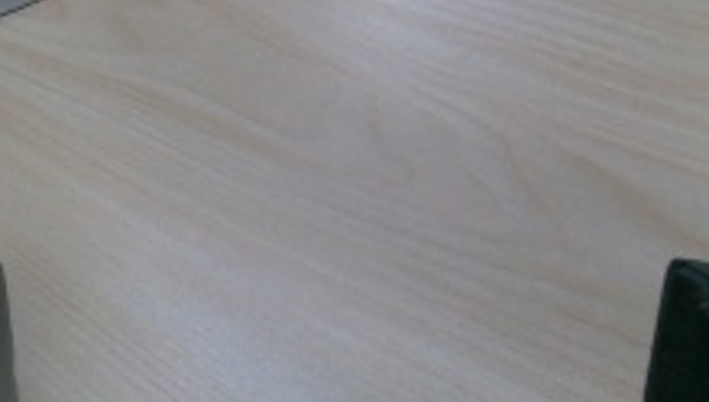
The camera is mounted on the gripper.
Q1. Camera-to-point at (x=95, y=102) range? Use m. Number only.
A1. 0.209

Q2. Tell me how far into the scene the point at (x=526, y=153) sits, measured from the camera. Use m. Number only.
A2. 0.177

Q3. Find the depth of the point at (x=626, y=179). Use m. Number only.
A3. 0.169

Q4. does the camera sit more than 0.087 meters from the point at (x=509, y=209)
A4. Yes.

